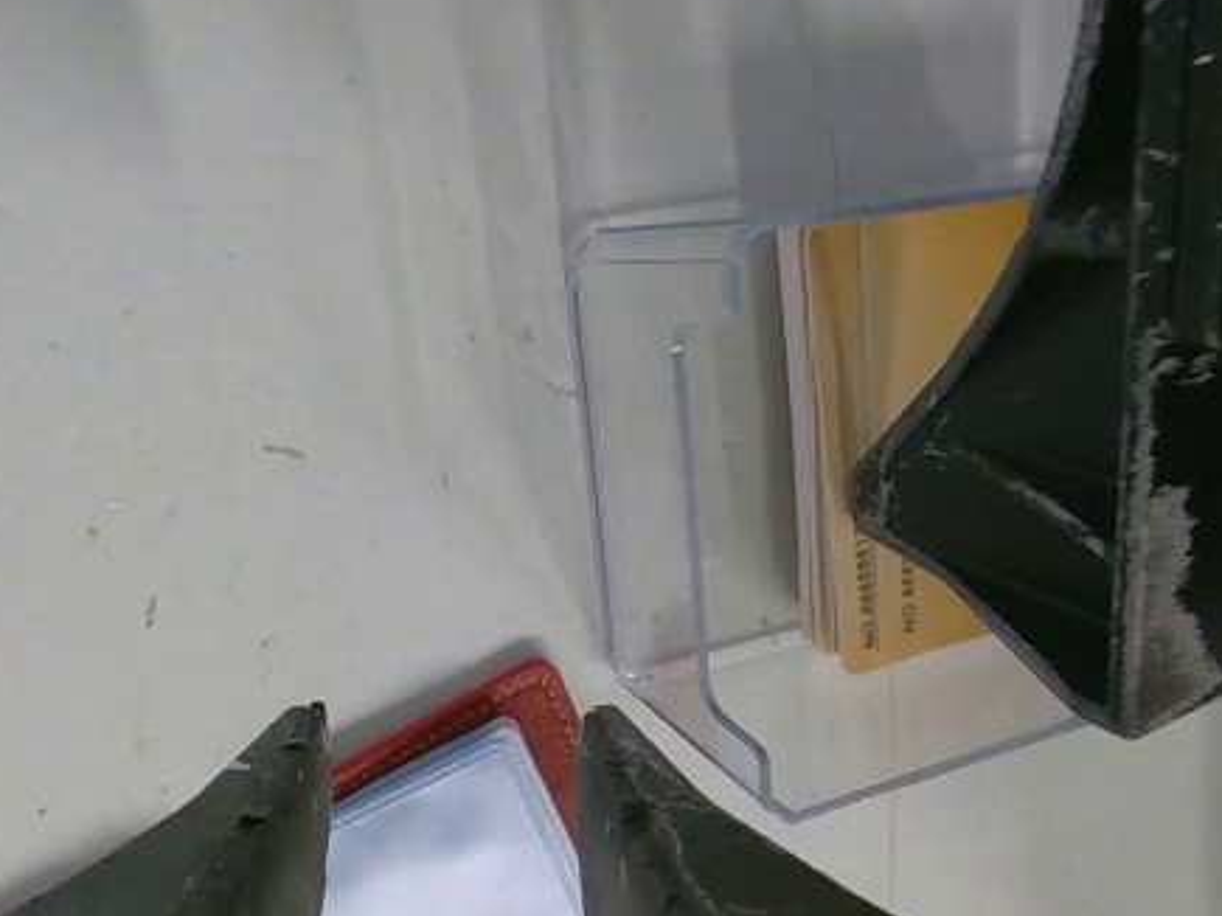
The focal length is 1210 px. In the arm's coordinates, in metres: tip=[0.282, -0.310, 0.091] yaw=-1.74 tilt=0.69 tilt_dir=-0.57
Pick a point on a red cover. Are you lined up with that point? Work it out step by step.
Red cover: at (523, 695)
Spot straight below the gripper: (315, 587)
Error right in the image ≈ 0.041 m
Error up in the image ≈ -0.025 m
Image right, in the arm's axes = (cos(yaw), sin(yaw)) = (cos(-1.74), sin(-1.74)) = (-0.168, -0.986)
Image up, in the arm's axes = (-sin(yaw), cos(yaw)) = (0.986, -0.168)
Move = error right × image right + error up × image up = 0.041 × (-0.168, -0.986) + (-0.025) × (0.986, -0.168) = (-0.032, -0.036) m
Goal = tip + move = (0.282, -0.310) + (-0.032, -0.036) = (0.250, -0.346) m
Length of the move = √((-0.032)² + (-0.036)²) = 0.048 m
Lined up (within 0.02 m)? 0.048 ≥ 0.02, so no
